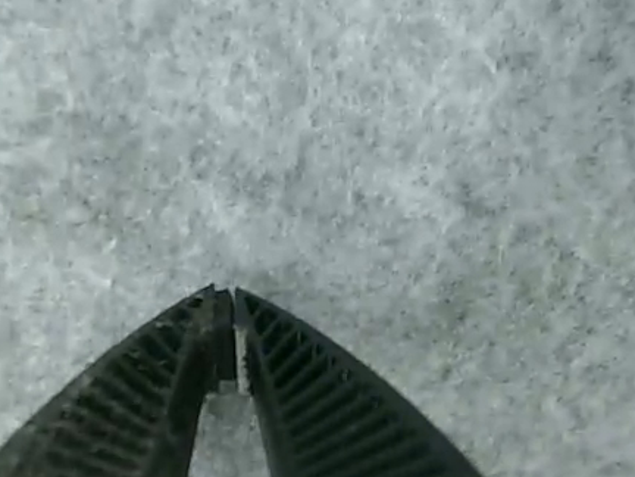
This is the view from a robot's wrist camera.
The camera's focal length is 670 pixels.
what is distance of pixel (94, 87) to the camera
Use m.
Roughly 0.116 metres from the viewpoint.

Could you estimate how far pixel (363, 174) is from the camera? Use m.
Looks like 0.128 metres.

depth from camera for pixel (460, 199)
Use m.
Depth: 0.132 metres.

